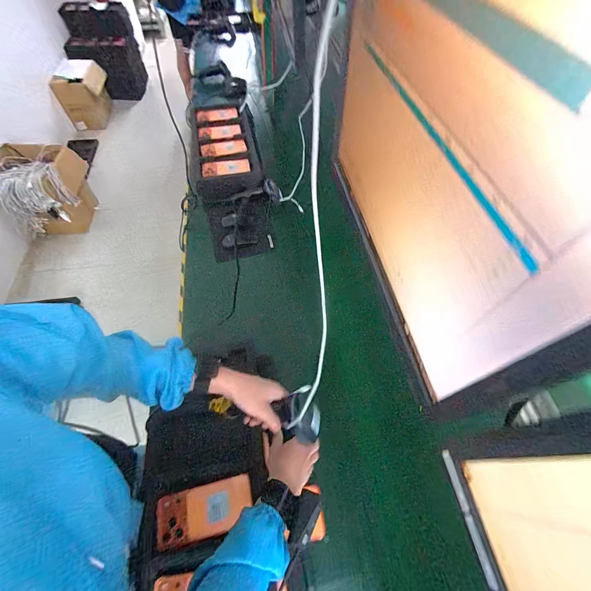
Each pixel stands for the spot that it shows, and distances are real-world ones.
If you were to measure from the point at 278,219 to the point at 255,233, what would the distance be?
3.42 inches

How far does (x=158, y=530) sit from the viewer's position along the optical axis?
0.48 meters

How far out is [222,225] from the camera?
0.91 m

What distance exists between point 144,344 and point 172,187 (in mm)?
1812

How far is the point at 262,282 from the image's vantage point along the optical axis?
2.735 ft

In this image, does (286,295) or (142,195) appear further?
(142,195)

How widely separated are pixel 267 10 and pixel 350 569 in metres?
1.70

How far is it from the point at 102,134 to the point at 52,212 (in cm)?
88.6

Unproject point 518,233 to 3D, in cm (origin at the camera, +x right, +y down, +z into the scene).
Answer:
(10.6, -2.9, 13.7)

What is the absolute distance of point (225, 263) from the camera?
2.830ft

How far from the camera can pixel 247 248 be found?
88.4 cm

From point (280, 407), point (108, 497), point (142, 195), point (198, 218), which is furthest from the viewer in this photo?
point (142, 195)

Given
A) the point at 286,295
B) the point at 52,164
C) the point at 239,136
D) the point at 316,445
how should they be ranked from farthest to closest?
the point at 52,164
the point at 239,136
the point at 286,295
the point at 316,445

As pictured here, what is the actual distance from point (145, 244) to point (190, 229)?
3.280 ft

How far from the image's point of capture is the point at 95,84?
2052 mm

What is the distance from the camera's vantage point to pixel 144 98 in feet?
7.35

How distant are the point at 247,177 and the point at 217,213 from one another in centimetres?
15.3

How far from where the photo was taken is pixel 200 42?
161.0 centimetres

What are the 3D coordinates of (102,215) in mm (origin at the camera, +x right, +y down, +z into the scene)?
(-1194, -497, 1780)

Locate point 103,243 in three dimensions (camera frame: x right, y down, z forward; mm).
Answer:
(-1132, -309, 1697)

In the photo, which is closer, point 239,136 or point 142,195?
point 239,136

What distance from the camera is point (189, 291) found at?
834 millimetres
